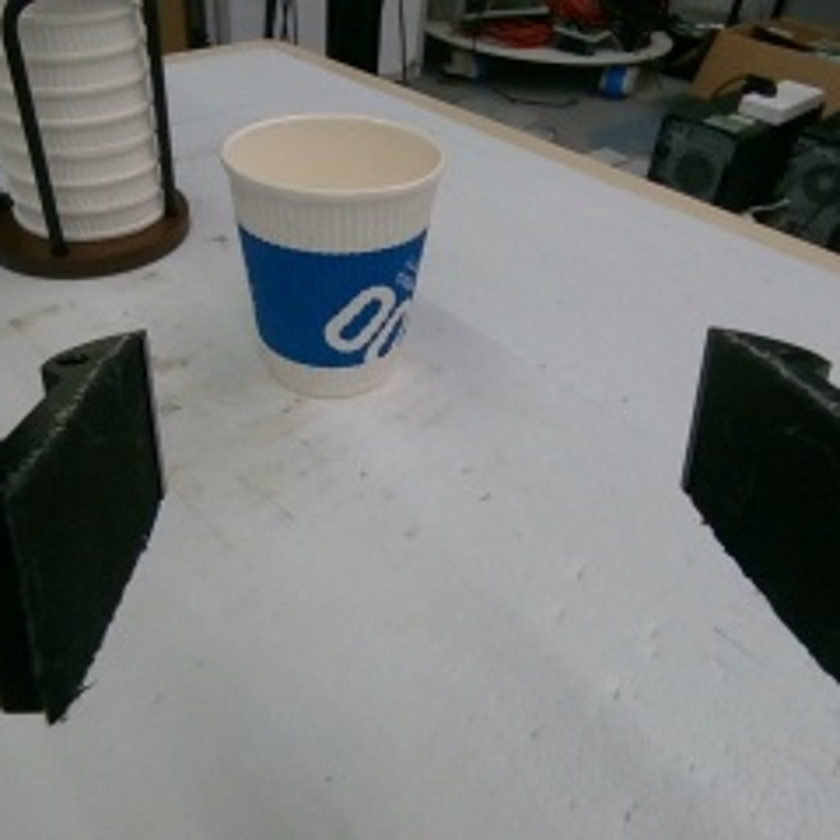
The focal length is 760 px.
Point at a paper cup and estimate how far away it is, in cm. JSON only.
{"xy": [334, 173], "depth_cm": 31.2}
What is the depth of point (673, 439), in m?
0.301
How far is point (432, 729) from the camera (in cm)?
20.3
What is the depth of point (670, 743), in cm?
20.3
